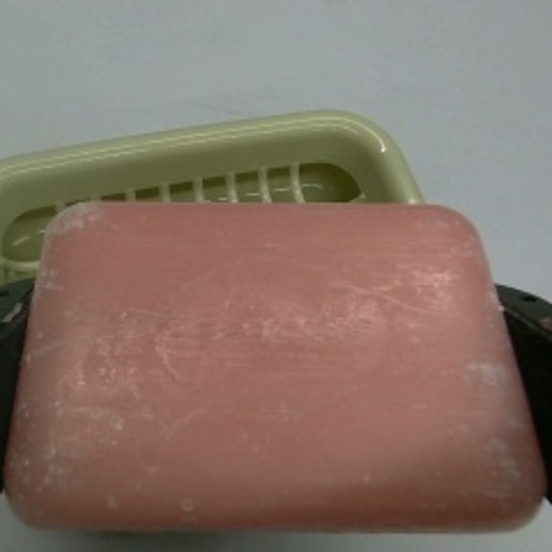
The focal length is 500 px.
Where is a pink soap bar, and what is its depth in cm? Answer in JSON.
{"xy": [270, 385], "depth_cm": 6.9}
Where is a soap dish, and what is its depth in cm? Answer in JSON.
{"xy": [318, 155], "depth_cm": 14.5}
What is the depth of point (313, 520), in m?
0.064
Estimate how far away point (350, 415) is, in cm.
6.7
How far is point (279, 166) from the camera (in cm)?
14.6
